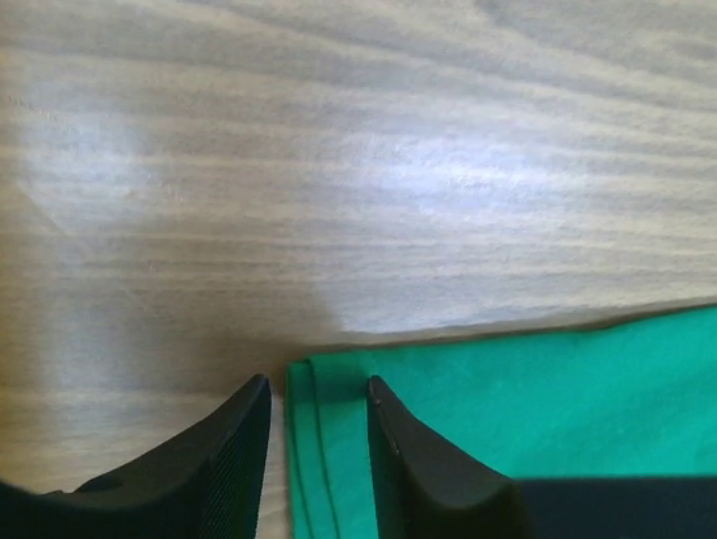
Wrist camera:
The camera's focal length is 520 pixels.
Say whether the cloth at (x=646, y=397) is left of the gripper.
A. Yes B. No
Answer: B
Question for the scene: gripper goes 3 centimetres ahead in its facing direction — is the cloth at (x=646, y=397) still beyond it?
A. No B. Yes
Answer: A
